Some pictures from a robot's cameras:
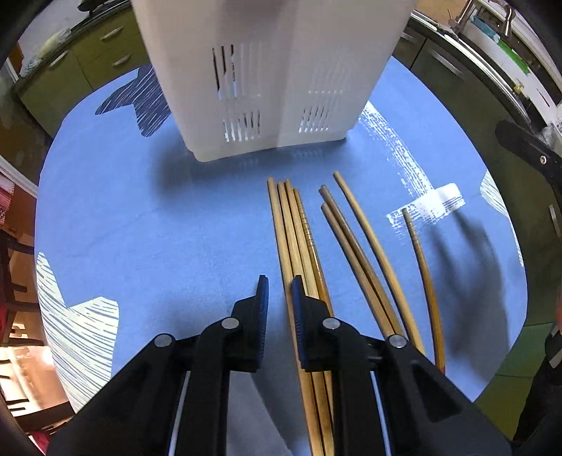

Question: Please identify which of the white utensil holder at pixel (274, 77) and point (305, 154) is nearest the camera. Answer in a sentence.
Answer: The white utensil holder at pixel (274, 77) is closest.

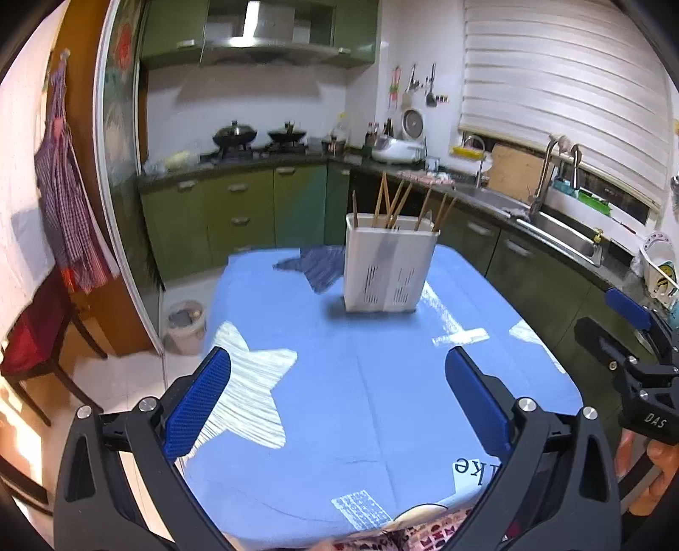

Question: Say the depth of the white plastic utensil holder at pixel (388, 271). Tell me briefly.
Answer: 413 millimetres from the camera.

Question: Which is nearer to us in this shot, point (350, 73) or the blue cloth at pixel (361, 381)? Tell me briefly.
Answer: The blue cloth at pixel (361, 381), it seems.

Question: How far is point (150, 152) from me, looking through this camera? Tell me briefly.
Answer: Maybe 1434 millimetres.

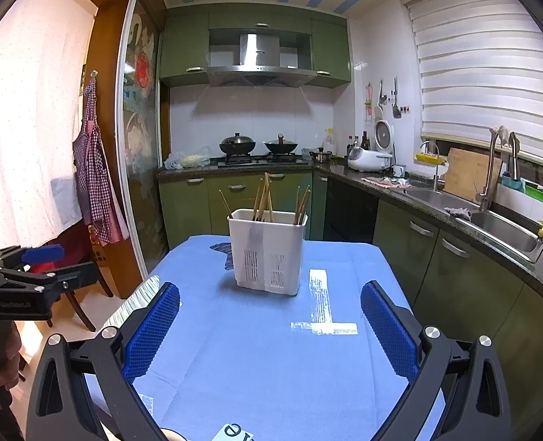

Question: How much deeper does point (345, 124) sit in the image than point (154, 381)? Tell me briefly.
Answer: 1799 millimetres, approximately.

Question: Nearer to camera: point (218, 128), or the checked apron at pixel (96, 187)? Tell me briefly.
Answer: The checked apron at pixel (96, 187), I think.

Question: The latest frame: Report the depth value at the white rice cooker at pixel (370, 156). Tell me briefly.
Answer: 1458 millimetres, roughly.

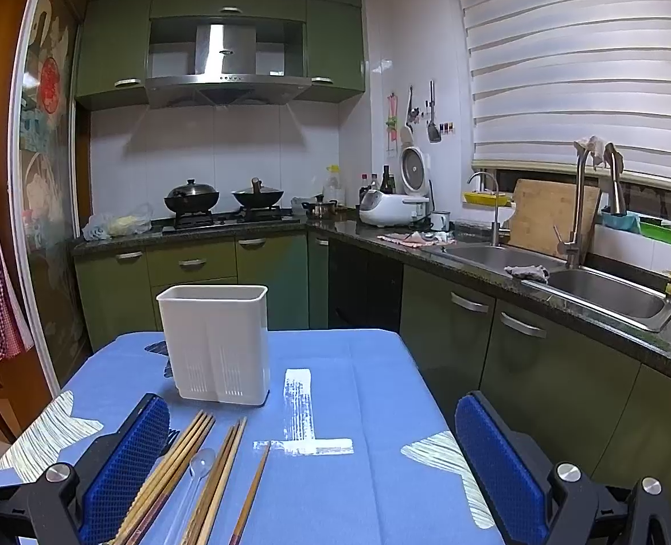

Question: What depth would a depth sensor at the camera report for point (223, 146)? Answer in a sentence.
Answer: Point (223, 146) sits about 2157 millimetres away.

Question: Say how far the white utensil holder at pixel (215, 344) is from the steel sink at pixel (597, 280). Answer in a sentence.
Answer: It comes to 1033 millimetres.

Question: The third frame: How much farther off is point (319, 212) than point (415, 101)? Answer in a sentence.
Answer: It's 613 millimetres deeper.

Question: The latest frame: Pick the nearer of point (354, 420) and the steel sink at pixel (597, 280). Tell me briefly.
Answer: Closer: point (354, 420)

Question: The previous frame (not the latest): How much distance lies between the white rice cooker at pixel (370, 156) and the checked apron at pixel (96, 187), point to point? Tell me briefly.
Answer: Approximately 1772 millimetres.

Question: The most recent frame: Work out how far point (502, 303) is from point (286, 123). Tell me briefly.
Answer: ~2016 millimetres

